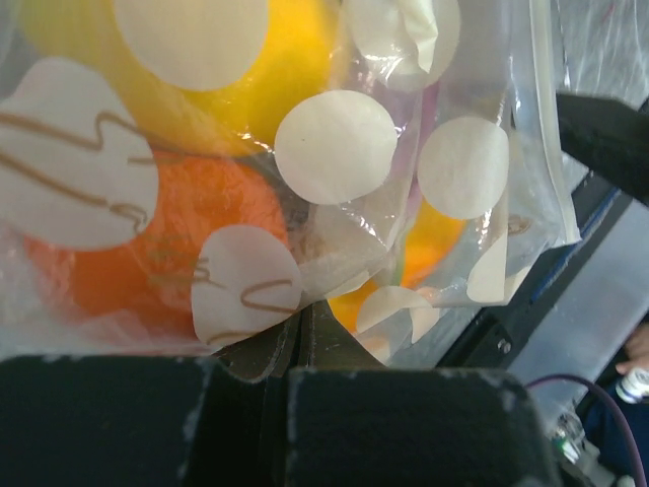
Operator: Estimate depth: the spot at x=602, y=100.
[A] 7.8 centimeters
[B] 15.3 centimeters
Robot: B
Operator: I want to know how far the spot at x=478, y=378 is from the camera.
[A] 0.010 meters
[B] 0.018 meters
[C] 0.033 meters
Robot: C
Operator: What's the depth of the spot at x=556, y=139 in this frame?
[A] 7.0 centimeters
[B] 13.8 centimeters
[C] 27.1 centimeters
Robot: B
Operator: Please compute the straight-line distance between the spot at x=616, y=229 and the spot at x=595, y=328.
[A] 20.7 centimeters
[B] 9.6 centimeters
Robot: A
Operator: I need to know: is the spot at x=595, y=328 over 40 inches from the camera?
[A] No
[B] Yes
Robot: A
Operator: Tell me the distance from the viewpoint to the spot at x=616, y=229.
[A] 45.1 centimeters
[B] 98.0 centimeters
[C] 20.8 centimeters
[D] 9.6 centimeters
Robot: A
